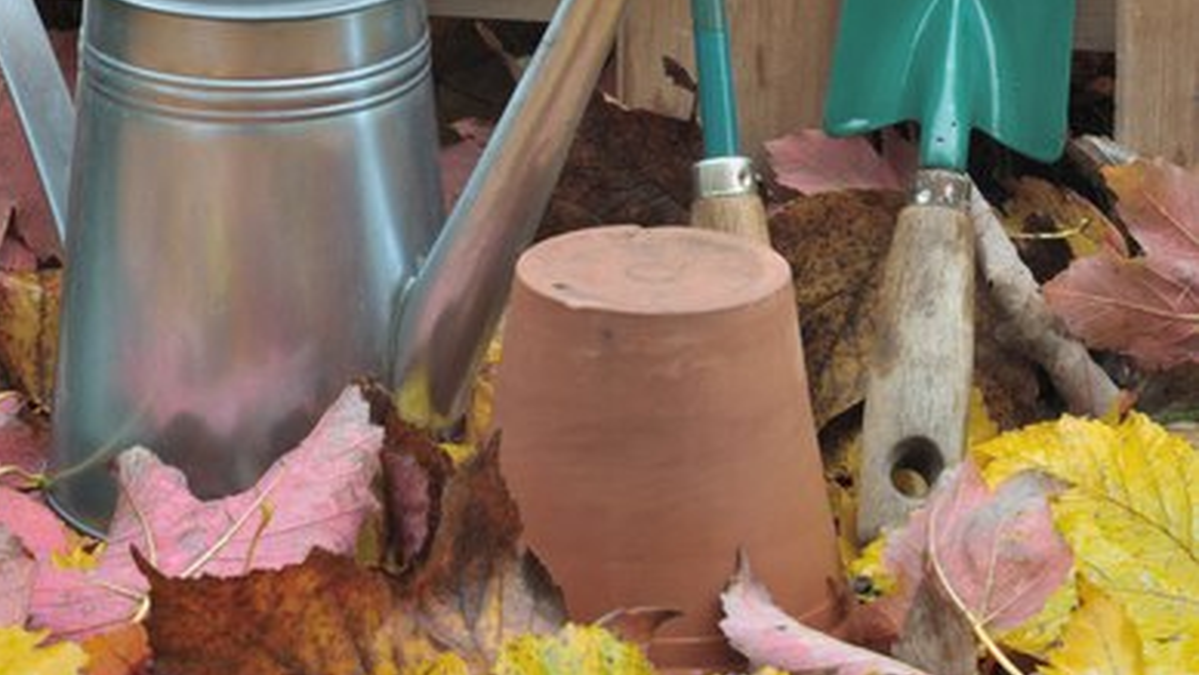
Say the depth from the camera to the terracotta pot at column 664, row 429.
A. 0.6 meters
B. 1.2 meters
B

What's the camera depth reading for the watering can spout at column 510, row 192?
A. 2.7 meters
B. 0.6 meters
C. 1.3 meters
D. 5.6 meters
C

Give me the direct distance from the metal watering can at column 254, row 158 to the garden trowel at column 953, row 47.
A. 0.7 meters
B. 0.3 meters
B

